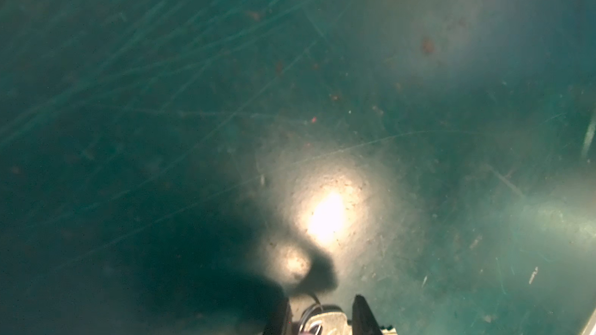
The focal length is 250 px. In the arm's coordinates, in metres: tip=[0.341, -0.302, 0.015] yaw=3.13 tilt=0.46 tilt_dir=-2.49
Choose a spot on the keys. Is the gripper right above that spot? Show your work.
Keys: at (331, 330)
Spot straight below the gripper: (312, 298)
Gap right in the picture ≈ 0.007 m
Gap up in the picture ≈ -0.015 m
Picture right, in the arm's axes = (cos(yaw), sin(yaw)) = (cos(3.13), sin(3.13)) = (-1.000, 0.012)
Picture up, in the arm's axes = (-sin(yaw), cos(yaw)) = (-0.012, -1.000)
Move = gap right × picture right + gap up × picture up = 0.007 × (-1.000, 0.012) + (-0.015) × (-0.012, -1.000) = (-0.007, 0.015) m
Goal = tip + move = (0.341, -0.302) + (-0.007, 0.015) = (0.334, -0.287) m
Length of the move = √((-0.007)² + 0.015²) = 0.017 m
Lined up (within 0.02 m)? 0.017 < 0.02, so yes
